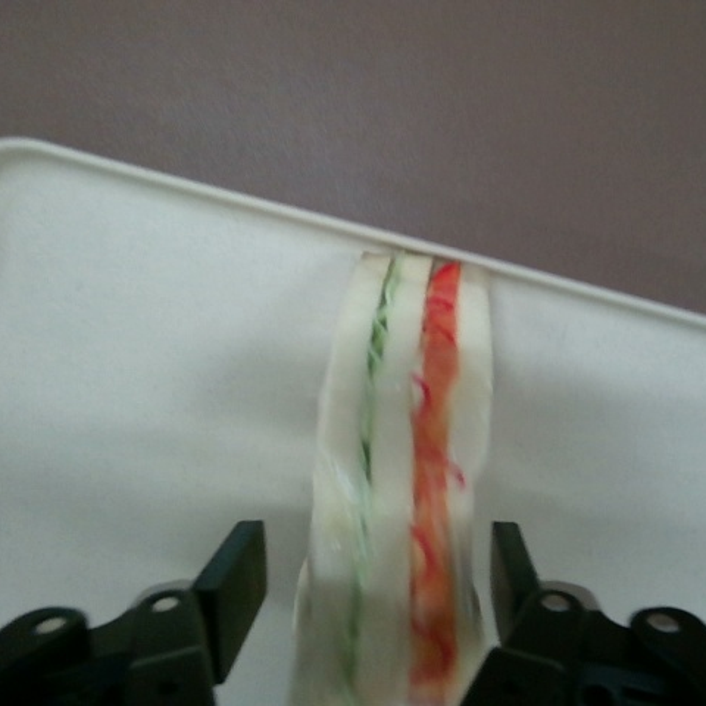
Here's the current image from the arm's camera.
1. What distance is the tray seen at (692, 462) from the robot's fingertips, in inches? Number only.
5.6
